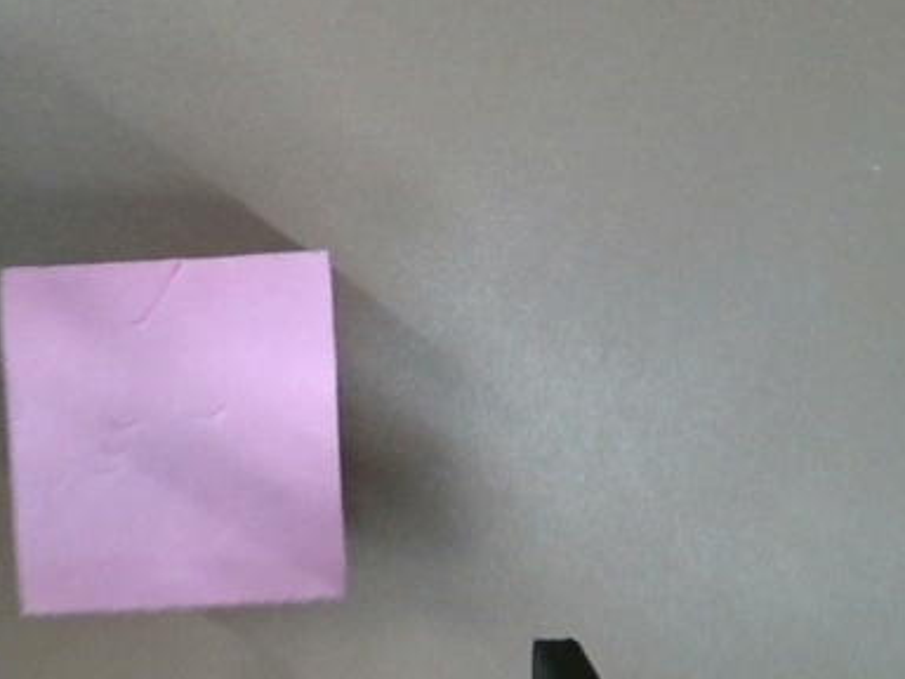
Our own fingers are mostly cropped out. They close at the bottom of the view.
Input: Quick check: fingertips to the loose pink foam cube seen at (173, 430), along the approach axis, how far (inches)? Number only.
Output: 0.4
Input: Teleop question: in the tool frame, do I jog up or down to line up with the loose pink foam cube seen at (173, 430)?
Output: up
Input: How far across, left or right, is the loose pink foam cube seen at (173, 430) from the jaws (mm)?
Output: left by 17
